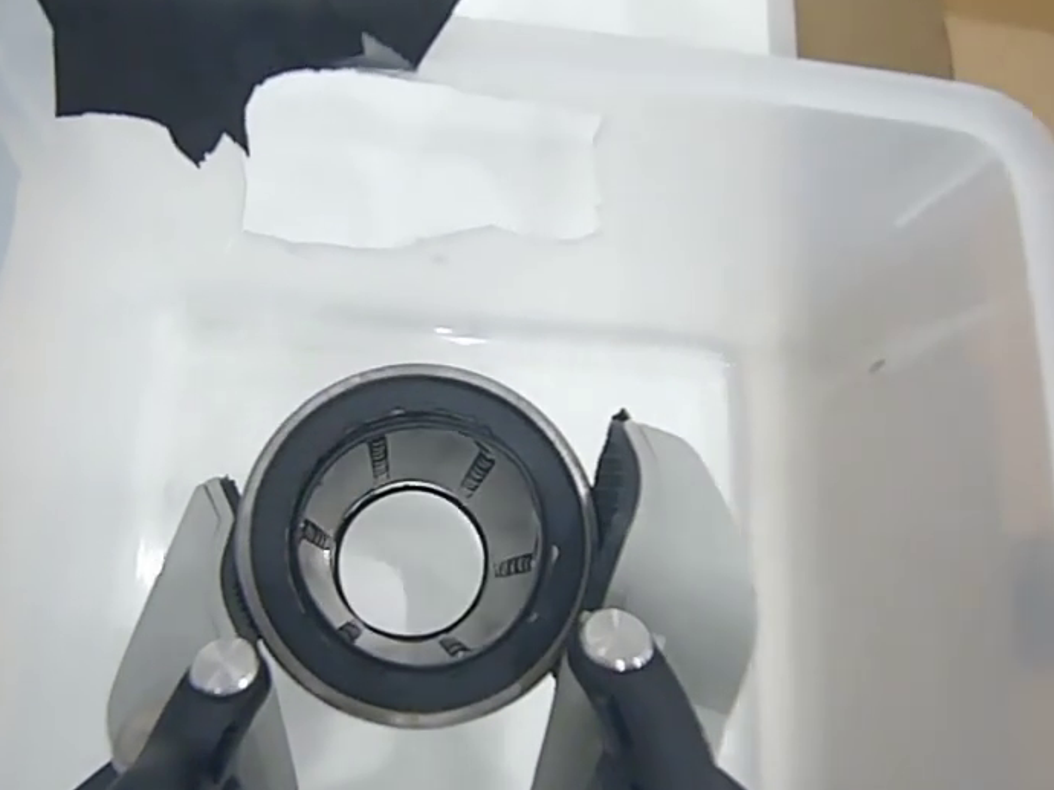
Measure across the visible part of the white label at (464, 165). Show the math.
Actual size ≈ 6.9 cm
Opposite edges: (251, 154), (594, 173)
Size in the image = sqrt((594 - 251)^2 + (173 - 154)^2) = 344 px
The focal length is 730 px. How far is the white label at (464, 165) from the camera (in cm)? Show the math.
Distance = focal length * actual size / size in the image = 730 * 6.9 / 344 = 14.6 cm
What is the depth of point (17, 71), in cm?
11.9
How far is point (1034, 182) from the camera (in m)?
0.124
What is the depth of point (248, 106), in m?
0.132
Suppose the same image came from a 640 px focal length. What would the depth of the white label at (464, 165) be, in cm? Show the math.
Distance = focal length * actual size / size in the image = 640 * 6.9 / 344 = 12.8 cm
